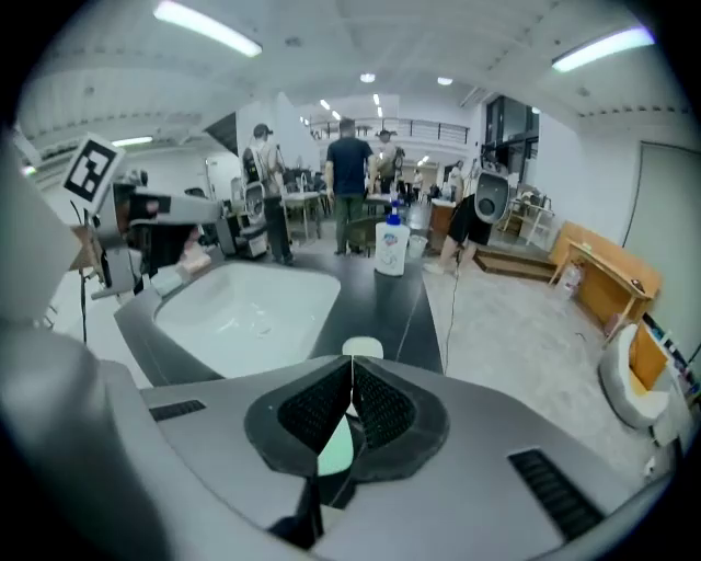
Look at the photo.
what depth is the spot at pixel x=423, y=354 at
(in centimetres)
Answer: ~21.3 centimetres
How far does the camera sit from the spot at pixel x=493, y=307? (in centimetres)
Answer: ~138.0 centimetres
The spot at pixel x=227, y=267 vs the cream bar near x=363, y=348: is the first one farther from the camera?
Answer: Yes
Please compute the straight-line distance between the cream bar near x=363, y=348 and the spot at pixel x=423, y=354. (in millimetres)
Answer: ~90 millimetres
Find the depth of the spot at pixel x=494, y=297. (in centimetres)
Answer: ~150.2 centimetres
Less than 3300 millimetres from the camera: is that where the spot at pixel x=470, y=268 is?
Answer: Yes
